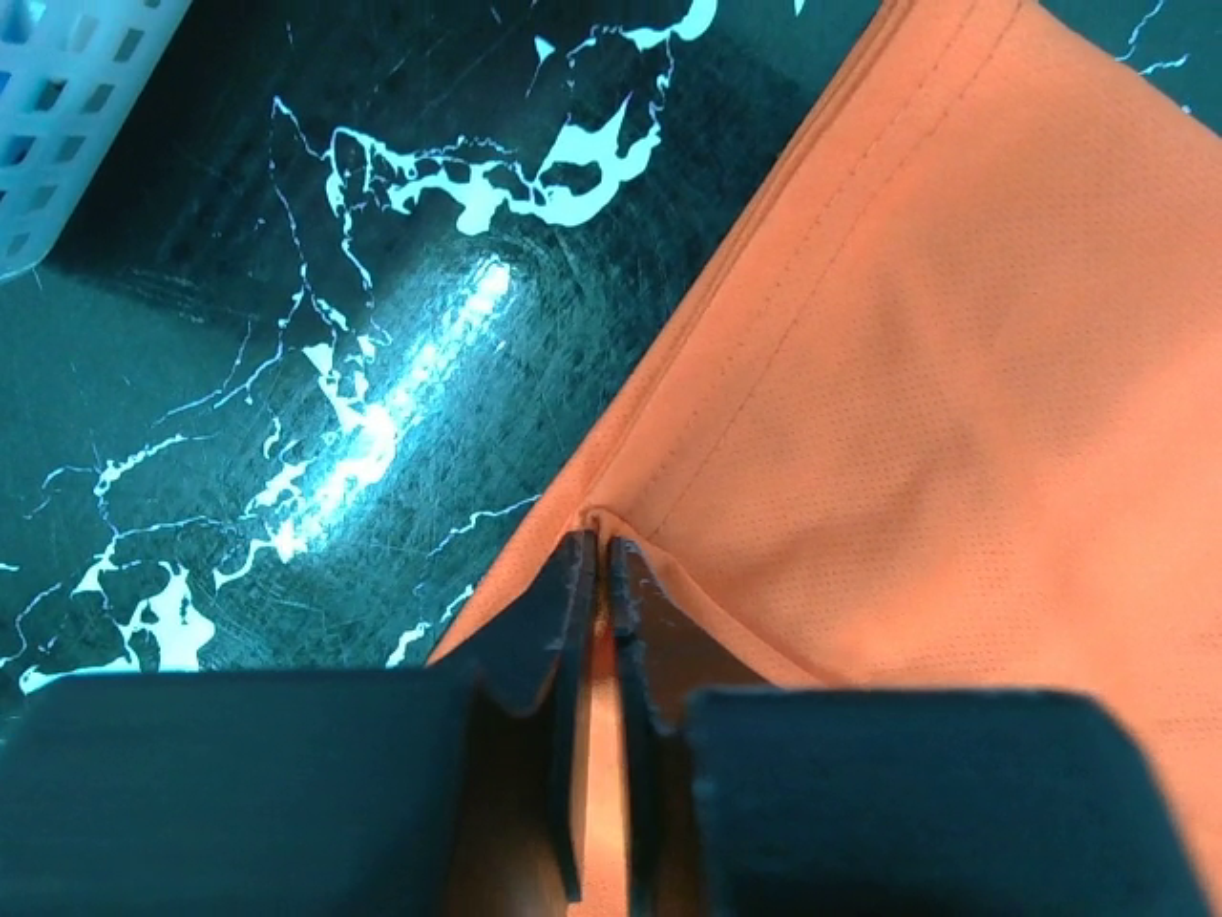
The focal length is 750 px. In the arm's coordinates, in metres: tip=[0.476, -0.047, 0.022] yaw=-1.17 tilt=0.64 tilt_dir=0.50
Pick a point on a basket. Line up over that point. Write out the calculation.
Basket: at (79, 58)
Spot straight below the gripper: (604, 562)
Offset right in the picture ≈ -0.082 m
Offset up in the picture ≈ 0.088 m
Picture right, in the arm's axes = (cos(yaw), sin(yaw)) = (cos(-1.17), sin(-1.17)) = (0.390, -0.921)
Picture up, in the arm's axes = (-sin(yaw), cos(yaw)) = (0.921, 0.390)
Move = offset right × picture right + offset up × picture up = -0.082 × (0.390, -0.921) + 0.088 × (0.921, 0.390) = (0.049, 0.110) m
New position = tip + move = (0.476, -0.047) + (0.049, 0.110) = (0.525, 0.063) m
Length of the move = √(0.049² + 0.110²) = 0.120 m
Lined up before the move (within 0.02 m)? 0.120 ≥ 0.02, so no
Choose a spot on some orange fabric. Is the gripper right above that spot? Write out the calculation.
Orange fabric: at (909, 449)
Spot straight below the gripper: (604, 562)
Offset right in the picture ≈ 0.060 m
Offset up in the picture ≈ 0.023 m
Picture right, in the arm's axes = (cos(yaw), sin(yaw)) = (cos(-1.17), sin(-1.17)) = (0.390, -0.921)
Picture up, in the arm's axes = (-sin(yaw), cos(yaw)) = (0.921, 0.390)
Move = offset right × picture right + offset up × picture up = 0.060 × (0.390, -0.921) + 0.023 × (0.921, 0.390) = (0.045, -0.046) m
New position = tip + move = (0.476, -0.047) + (0.045, -0.046) = (0.521, -0.093) m
Length of the move = √(0.045² + (-0.046)²) = 0.064 m
Lined up (within 0.02 m)? 0.064 ≥ 0.02, so no
